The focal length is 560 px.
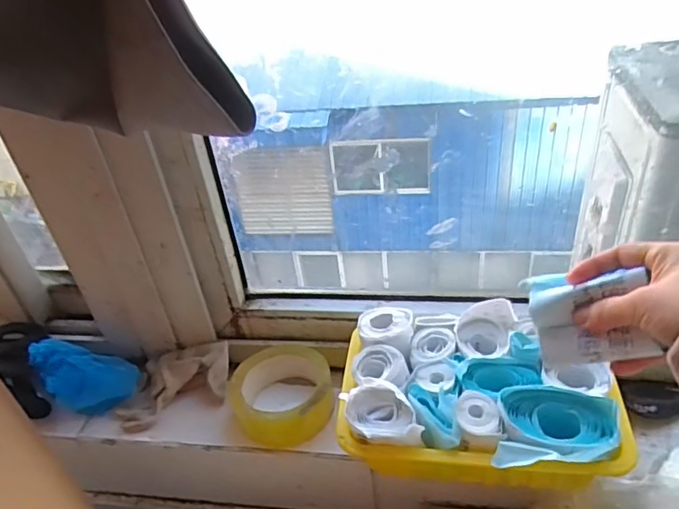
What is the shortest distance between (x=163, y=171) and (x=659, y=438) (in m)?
0.541

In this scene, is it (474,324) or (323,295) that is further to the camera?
(323,295)

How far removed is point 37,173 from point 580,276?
507mm

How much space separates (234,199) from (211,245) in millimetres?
57

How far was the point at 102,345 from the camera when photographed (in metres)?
0.709

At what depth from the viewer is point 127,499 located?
26.24 inches

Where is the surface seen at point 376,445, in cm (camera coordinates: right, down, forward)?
(3.3, 17.1, 49.8)

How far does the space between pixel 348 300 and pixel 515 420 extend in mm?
227

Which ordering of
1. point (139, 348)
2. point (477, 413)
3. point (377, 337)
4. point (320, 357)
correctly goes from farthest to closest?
1. point (139, 348)
2. point (320, 357)
3. point (377, 337)
4. point (477, 413)

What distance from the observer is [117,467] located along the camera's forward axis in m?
0.662

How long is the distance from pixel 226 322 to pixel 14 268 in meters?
0.280

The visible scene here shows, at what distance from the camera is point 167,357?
659mm

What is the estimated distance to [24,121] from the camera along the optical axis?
521mm

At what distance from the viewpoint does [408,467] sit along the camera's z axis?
500mm

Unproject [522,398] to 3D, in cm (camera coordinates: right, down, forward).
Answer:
(16.2, 12.8, 49.5)

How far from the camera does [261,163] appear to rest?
549 millimetres

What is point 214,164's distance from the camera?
55.2 centimetres

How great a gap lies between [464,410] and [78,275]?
441mm

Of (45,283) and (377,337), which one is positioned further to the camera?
(45,283)

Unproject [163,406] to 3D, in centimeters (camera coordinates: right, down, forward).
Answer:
(-19.7, 17.1, 62.1)

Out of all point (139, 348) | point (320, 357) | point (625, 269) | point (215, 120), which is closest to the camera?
point (215, 120)

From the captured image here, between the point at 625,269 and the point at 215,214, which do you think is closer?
the point at 625,269

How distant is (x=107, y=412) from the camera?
63.2 centimetres
